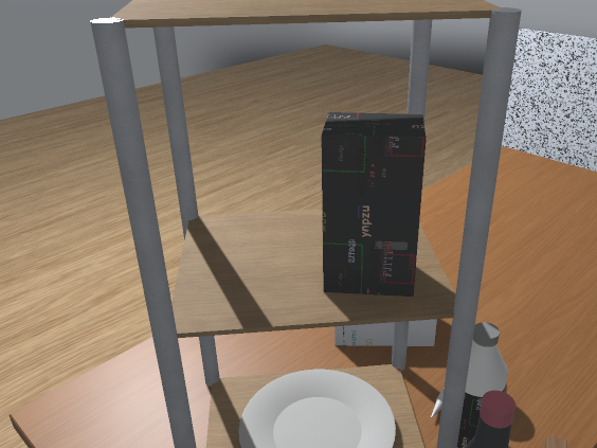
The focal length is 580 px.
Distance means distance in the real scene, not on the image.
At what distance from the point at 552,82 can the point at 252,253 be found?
3.912 feet

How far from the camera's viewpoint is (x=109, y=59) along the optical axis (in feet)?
1.353

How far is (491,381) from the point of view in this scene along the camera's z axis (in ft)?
2.220

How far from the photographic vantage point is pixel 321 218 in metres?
0.733

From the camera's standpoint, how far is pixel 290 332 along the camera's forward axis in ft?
3.217

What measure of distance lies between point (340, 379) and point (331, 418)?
0.068 metres

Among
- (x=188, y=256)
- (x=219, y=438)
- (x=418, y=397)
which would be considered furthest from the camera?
(x=418, y=397)

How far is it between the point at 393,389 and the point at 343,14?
594mm

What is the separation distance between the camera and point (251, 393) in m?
0.853

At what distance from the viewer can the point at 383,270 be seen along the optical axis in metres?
0.570

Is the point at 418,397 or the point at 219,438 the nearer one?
the point at 219,438

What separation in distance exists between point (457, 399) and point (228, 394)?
377mm

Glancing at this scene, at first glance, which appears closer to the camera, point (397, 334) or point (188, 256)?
point (188, 256)

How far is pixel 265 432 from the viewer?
2.554 ft

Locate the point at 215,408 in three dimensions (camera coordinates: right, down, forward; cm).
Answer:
(-11.8, 26.2, 83.1)

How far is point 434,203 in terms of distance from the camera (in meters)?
1.377

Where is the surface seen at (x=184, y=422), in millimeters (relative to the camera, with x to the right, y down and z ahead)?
(-114, 199, 587)
